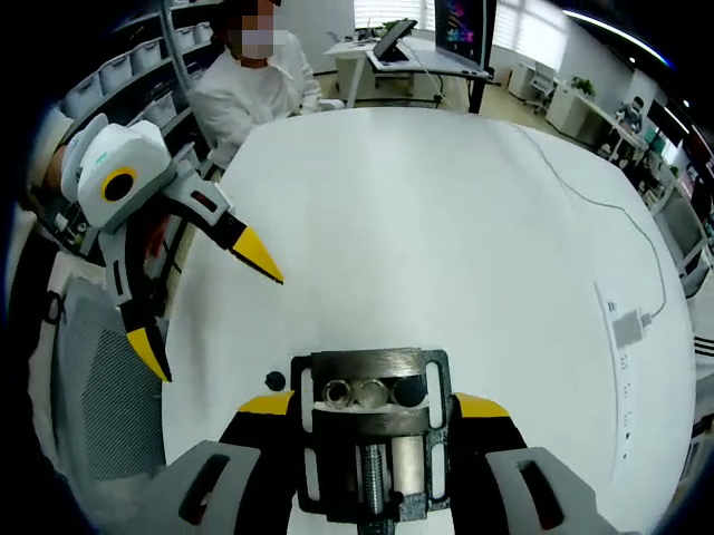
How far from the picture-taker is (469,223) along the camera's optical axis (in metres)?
0.263

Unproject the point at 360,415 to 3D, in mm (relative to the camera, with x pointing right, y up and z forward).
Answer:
(-5, -86, 139)

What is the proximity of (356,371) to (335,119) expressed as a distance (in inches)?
18.48

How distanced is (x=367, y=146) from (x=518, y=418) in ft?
1.377

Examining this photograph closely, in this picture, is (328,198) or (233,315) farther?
(328,198)

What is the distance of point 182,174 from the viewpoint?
125mm

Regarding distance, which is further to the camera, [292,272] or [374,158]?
[374,158]

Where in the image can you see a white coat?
(262, 78)

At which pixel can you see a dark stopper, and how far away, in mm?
(409,388), 130 mm

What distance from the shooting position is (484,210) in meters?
0.273

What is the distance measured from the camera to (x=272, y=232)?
26.6 centimetres

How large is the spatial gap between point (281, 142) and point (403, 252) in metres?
0.334

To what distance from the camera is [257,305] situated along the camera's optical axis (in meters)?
0.225

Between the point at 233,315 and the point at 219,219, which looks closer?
the point at 219,219

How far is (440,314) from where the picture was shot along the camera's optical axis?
0.707 feet

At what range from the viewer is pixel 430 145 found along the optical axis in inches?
13.38

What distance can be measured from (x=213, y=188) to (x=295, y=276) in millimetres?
124

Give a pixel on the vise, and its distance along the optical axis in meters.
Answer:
[368,447], 0.136 meters

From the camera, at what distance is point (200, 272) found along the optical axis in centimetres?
24.7

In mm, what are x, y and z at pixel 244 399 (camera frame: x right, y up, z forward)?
(-117, -110, 183)
